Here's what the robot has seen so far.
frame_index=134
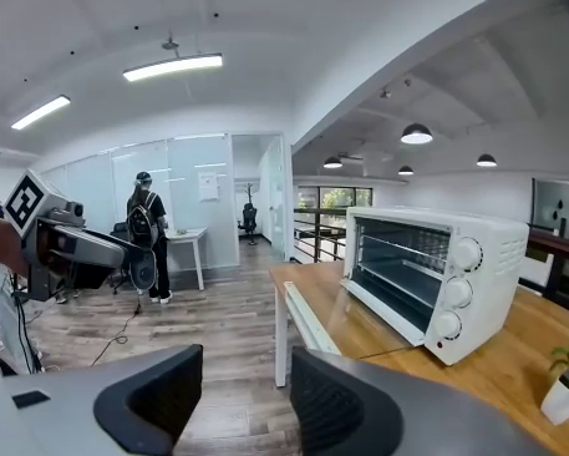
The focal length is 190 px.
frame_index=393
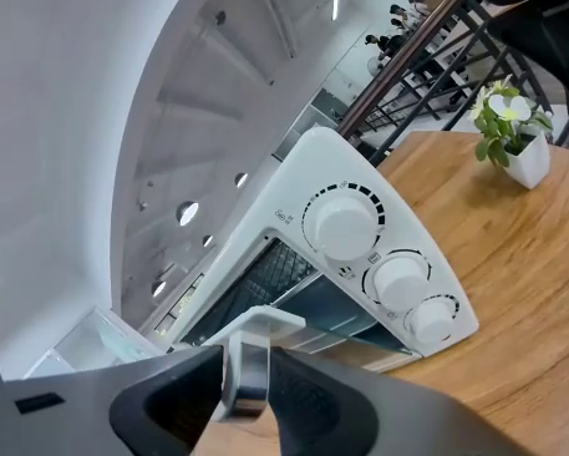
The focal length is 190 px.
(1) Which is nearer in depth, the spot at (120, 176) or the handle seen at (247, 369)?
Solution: handle seen at (247, 369)
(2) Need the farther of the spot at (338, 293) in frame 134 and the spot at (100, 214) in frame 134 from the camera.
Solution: spot at (100, 214) in frame 134
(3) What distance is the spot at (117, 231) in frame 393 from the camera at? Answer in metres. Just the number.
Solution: 1.48
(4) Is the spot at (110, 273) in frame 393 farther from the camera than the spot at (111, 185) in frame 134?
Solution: no
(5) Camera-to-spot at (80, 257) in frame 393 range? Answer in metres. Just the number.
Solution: 1.72
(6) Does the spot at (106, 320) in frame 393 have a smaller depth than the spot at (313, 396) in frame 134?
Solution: no
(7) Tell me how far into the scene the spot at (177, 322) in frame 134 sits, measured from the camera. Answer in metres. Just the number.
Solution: 1.54
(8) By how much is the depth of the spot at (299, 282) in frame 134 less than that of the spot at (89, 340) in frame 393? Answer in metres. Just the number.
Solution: 1.14
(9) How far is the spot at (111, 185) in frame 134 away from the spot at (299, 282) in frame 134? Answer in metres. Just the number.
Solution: 3.88
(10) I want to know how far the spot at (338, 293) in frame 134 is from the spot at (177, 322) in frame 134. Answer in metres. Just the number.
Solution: 1.74
